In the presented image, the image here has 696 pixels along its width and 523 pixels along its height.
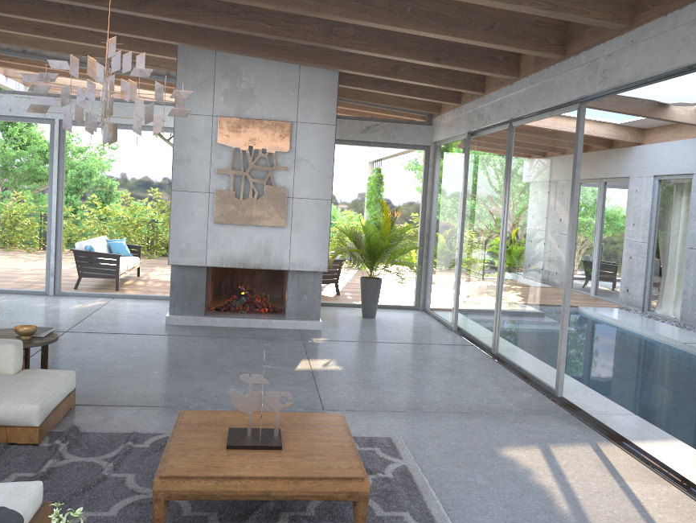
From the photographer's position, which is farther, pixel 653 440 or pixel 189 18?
pixel 189 18

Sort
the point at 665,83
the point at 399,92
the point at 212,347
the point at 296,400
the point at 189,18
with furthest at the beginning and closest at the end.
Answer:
the point at 399,92 → the point at 665,83 → the point at 212,347 → the point at 189,18 → the point at 296,400

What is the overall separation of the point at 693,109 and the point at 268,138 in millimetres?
6422

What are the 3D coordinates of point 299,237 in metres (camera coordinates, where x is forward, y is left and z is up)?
(9.26, 0.63, 0.31)

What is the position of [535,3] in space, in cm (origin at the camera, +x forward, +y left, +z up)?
(518, -137, 189)

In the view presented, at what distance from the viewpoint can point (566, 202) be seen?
6.69 m

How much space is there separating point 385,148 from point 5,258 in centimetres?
612

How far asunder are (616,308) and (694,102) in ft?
15.6

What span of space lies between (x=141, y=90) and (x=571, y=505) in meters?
9.01

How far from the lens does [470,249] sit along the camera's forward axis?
379 inches

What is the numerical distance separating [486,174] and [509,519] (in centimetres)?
576

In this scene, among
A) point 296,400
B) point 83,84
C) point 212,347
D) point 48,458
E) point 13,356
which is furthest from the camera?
point 83,84

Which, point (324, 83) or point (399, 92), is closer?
point (324, 83)

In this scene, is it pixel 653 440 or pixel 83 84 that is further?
pixel 83 84

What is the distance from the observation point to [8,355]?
529 centimetres

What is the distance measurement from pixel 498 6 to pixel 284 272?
605cm

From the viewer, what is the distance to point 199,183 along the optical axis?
9.04 meters

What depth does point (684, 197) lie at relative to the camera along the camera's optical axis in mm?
11914

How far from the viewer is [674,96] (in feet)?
30.8

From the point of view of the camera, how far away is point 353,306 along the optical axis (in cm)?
1158

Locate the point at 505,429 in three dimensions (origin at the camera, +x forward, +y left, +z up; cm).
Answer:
(562, -124, -132)

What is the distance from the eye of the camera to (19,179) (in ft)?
35.5

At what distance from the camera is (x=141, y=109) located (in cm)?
359
